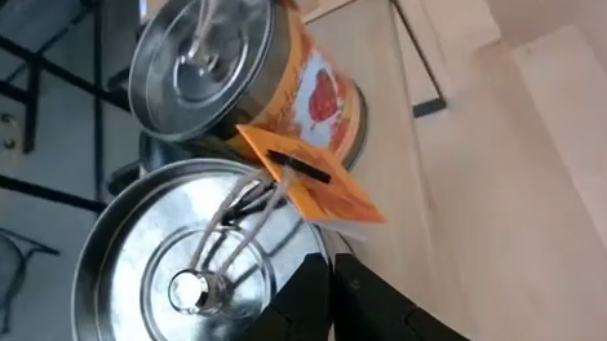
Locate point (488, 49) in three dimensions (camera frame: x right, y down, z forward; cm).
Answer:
(15.4, -10.0, 36.0)

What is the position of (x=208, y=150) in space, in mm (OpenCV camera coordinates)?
(-38, -8, 168)

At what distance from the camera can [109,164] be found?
6.390 feet

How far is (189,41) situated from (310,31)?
0.352 feet

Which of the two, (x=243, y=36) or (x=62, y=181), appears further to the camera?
(x=62, y=181)

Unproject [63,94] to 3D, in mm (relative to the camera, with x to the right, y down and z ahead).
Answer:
(-1373, -432, 2361)

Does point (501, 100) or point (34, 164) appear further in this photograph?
point (34, 164)

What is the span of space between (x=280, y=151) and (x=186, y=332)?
0.211ft

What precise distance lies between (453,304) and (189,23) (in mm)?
263

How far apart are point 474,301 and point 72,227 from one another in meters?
2.09

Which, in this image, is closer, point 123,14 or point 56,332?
point 56,332

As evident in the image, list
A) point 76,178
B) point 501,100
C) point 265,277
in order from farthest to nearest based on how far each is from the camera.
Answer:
point 76,178 > point 501,100 > point 265,277

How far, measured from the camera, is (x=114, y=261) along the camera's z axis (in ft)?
0.45

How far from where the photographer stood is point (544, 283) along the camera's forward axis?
0.938 feet

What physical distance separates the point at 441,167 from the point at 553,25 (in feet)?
0.46

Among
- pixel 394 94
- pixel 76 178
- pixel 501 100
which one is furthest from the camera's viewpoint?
pixel 76 178

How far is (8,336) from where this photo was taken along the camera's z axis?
6.546ft

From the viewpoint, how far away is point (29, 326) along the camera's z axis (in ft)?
6.35

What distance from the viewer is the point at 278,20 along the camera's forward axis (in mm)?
157

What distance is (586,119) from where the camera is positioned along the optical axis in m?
0.31

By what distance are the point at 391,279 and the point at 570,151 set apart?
19.9cm

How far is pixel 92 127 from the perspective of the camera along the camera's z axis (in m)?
2.11

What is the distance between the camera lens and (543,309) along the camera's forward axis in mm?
282
